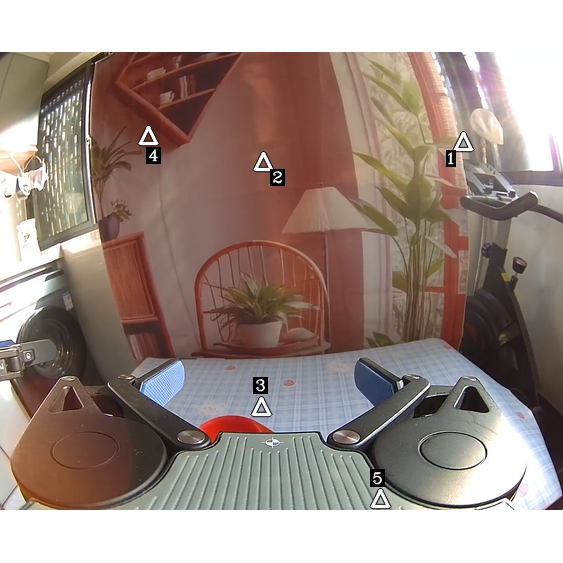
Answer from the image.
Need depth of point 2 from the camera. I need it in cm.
around 67.6 cm
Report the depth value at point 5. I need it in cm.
around 3.6 cm
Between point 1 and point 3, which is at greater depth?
point 1
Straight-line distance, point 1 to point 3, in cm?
around 109.8 cm
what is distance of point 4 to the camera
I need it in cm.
around 67.1 cm
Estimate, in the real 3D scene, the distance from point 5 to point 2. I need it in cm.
around 76.8 cm
